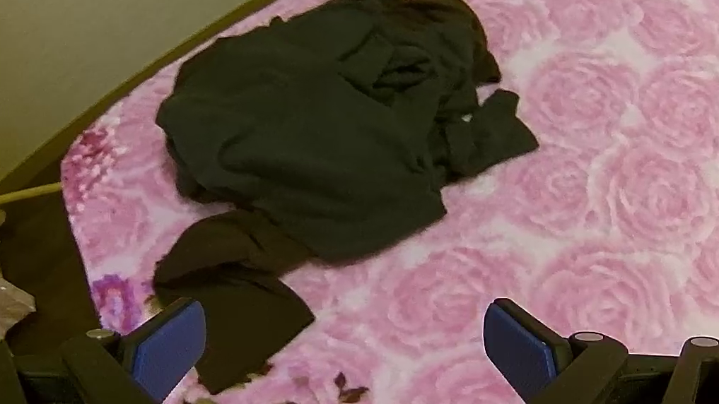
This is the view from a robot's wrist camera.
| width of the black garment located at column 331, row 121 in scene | 37.3 cm. |
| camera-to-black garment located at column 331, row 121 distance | 46.9 cm. |
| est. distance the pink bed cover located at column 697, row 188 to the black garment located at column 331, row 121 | 37.5 cm. |
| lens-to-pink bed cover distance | 44.8 cm. |
